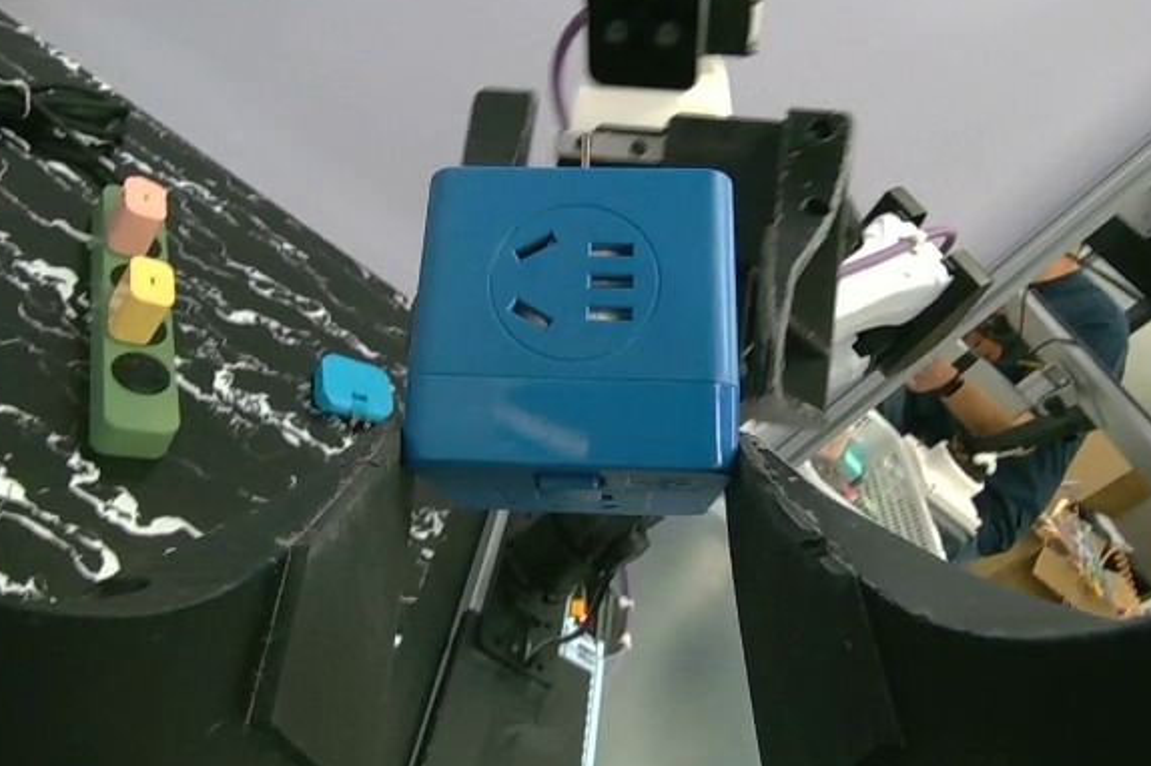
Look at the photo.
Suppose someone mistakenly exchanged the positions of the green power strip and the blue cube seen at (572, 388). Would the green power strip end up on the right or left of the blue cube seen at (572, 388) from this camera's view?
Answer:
right
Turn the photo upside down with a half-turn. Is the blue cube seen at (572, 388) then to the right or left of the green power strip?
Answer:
left
